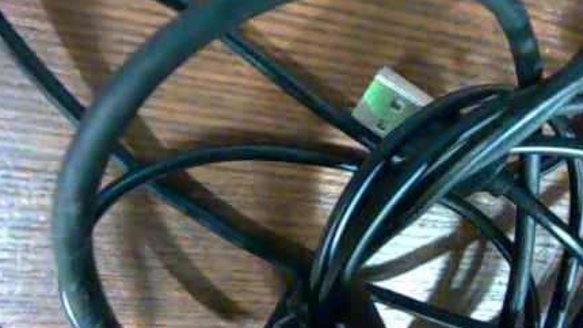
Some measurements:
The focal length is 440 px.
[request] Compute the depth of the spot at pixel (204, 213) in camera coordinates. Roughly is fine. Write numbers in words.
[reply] Nine centimetres.
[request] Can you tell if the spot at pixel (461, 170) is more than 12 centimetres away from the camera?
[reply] No.
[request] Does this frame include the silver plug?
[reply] Yes.
